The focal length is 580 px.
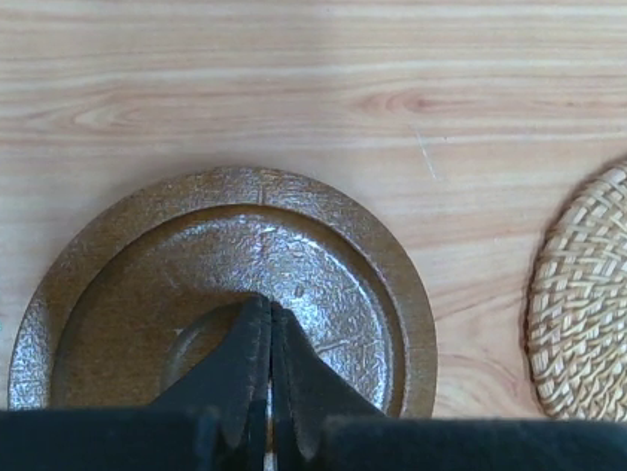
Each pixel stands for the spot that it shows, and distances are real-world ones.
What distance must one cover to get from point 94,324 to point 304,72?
84mm

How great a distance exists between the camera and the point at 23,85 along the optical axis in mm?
131

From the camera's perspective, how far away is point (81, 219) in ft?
0.449

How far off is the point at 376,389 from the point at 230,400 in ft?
0.273

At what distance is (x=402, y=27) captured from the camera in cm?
16.4

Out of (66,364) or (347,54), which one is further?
(347,54)

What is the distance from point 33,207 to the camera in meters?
0.133

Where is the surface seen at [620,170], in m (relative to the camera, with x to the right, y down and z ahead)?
(0.096, -0.020, 0.189)

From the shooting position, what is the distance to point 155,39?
14.1cm

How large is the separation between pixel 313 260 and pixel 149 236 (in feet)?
0.137

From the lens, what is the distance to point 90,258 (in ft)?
0.434

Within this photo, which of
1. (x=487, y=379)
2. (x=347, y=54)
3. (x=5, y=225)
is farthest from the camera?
(x=487, y=379)

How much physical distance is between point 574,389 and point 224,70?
0.144 metres

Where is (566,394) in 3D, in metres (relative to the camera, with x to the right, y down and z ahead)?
(0.079, 0.049, 0.185)

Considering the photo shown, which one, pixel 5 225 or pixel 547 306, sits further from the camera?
pixel 547 306

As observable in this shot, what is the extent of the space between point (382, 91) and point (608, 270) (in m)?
0.093

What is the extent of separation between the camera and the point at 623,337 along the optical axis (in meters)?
0.192

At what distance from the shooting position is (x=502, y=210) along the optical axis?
0.583 feet

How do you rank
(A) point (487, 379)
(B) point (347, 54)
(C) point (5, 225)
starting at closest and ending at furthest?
(C) point (5, 225), (B) point (347, 54), (A) point (487, 379)

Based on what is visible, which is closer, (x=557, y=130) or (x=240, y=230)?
(x=240, y=230)

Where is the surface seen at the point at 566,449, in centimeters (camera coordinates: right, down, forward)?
(1.4, 1.2, 3.3)

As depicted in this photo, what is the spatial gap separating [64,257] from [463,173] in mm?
112

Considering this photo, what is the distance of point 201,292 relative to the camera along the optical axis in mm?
142
